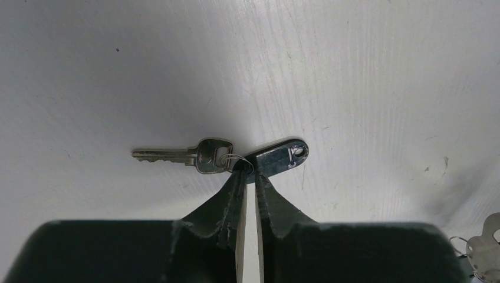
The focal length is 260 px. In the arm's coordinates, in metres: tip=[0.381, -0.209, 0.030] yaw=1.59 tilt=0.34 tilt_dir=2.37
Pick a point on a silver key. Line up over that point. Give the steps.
Silver key: at (171, 155)
Going straight down, the gripper lands at: (247, 164)
Error right in the image: about -0.042 m
Error up in the image: about 0.015 m
Image right, in the arm's axes = (cos(yaw), sin(yaw)) = (cos(1.59), sin(1.59)) = (-0.019, 1.000)
Image up, in the arm's axes = (-sin(yaw), cos(yaw)) = (-1.000, -0.019)
Move = error right * image right + error up * image up = -0.042 * (-0.019, 1.000) + 0.015 * (-1.000, -0.019) = (-0.014, -0.042) m
New position = tip + move = (0.381, -0.209) + (-0.014, -0.042) = (0.367, -0.251) m
Distance to move = sqrt((-0.014)^2 + (-0.042)^2) = 0.044 m
Lined up already (within 0.02 m)? 0.044 >= 0.02, so no
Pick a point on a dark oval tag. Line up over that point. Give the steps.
Dark oval tag: at (283, 156)
Going straight down, the gripper lands at: (247, 164)
Error right in the image: about 0.022 m
Error up in the image: about 0.005 m
Image right, in the arm's axes = (cos(yaw), sin(yaw)) = (cos(1.59), sin(1.59)) = (-0.019, 1.000)
Image up, in the arm's axes = (-sin(yaw), cos(yaw)) = (-1.000, -0.019)
Move = error right * image right + error up * image up = 0.022 * (-0.019, 1.000) + 0.005 * (-1.000, -0.019) = (-0.005, 0.022) m
New position = tip + move = (0.381, -0.209) + (-0.005, 0.022) = (0.376, -0.187) m
Distance to move = sqrt((-0.005)^2 + 0.022^2) = 0.023 m
Lined up already (within 0.02 m)? 0.023 >= 0.02, so no
